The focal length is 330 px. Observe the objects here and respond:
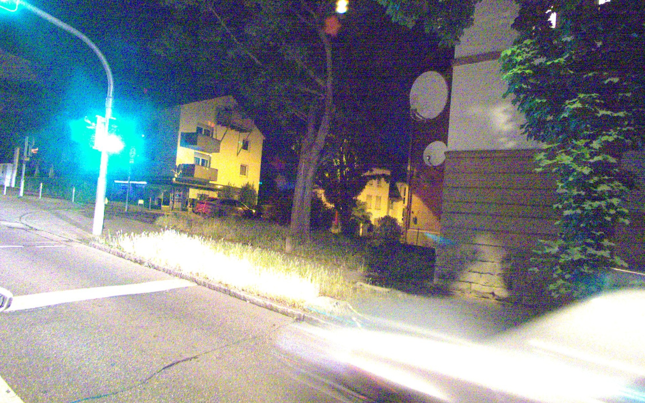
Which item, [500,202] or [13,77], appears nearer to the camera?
[500,202]

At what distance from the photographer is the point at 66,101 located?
23893mm

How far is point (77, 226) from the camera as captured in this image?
10.5 m

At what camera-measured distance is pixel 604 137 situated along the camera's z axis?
3788 millimetres

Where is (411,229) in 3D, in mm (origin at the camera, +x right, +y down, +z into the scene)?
(5861, 1193, 22120)

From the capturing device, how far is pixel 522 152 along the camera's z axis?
6.58 m

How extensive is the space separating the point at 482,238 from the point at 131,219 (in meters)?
13.3

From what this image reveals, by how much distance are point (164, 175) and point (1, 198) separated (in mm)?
13292

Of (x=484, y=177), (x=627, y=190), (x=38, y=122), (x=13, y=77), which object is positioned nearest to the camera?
(x=627, y=190)

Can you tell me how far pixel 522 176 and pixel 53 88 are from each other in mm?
28298

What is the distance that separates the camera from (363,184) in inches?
854

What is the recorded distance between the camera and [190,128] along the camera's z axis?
3015 centimetres

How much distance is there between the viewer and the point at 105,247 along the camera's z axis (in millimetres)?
7495

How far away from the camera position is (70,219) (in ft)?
38.7

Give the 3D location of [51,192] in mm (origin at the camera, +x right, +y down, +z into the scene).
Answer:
(-19605, -1213, 23890)

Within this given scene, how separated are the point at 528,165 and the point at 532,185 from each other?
0.39 m

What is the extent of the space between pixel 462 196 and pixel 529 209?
126cm

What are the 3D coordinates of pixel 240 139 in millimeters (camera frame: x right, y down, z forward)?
(-8954, -7309, 35443)

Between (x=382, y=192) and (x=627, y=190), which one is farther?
(x=382, y=192)

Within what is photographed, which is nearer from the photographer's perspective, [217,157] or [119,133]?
[119,133]

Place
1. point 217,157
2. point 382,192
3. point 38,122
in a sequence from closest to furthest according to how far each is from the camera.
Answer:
point 38,122
point 217,157
point 382,192

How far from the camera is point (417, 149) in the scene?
2233 centimetres

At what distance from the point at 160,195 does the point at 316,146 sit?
24.0 meters
